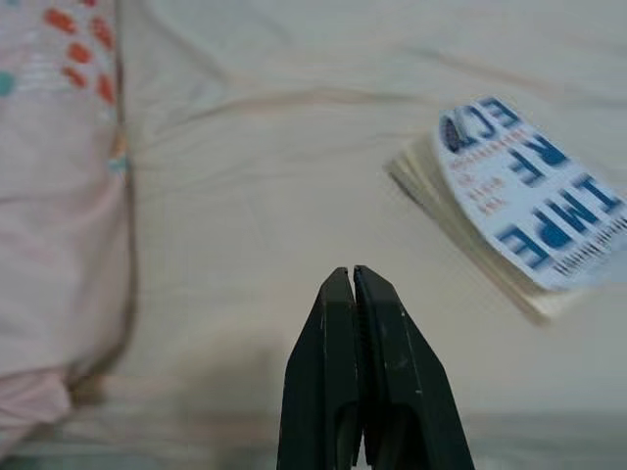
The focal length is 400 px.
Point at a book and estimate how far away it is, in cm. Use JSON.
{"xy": [518, 211], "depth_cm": 33.8}
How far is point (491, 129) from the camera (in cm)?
38.4
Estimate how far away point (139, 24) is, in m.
0.547
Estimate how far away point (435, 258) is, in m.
0.352
